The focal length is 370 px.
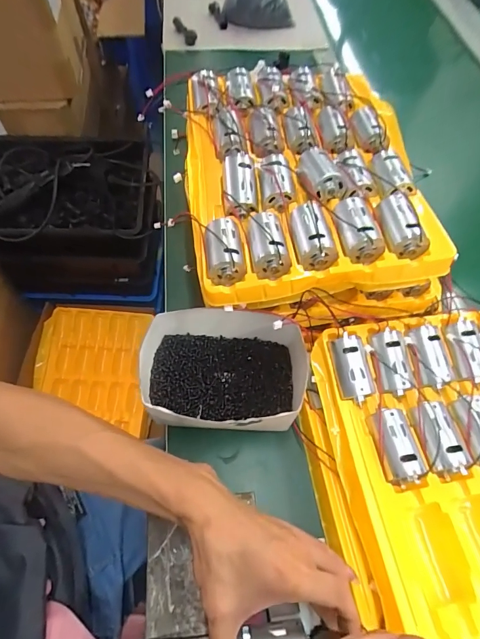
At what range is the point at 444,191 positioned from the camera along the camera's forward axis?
1.259 meters

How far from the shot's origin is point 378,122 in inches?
16.80

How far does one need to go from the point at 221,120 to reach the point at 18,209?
0.580 metres

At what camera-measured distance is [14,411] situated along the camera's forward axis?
300 millimetres

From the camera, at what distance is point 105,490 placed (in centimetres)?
29.9

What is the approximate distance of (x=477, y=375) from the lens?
0.357 m

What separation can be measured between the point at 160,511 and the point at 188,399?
0.110 metres

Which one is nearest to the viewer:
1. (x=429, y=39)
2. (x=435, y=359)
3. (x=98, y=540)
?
(x=435, y=359)

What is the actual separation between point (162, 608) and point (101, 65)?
122.8 cm

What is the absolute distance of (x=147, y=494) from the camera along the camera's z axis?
0.931 ft

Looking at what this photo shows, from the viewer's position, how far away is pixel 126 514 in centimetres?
46.0

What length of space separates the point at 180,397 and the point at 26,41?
29.80 inches

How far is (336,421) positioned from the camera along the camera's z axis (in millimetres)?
350

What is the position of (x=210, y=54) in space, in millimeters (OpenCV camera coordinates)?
(-58, -531, 734)

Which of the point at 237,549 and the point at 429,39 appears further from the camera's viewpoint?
the point at 429,39

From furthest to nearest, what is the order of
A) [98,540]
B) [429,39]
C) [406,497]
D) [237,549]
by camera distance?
[429,39]
[98,540]
[406,497]
[237,549]

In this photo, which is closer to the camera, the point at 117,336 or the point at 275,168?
the point at 275,168

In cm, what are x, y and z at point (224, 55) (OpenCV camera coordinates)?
(-3.1, -52.8, 73.2)

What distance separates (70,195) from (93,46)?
1.546 feet

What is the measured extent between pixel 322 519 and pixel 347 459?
0.067 m

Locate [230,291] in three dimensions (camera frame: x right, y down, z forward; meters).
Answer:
(-0.009, -0.026, 0.339)

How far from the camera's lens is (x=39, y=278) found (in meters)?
0.830

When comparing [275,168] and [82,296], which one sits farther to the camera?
[82,296]
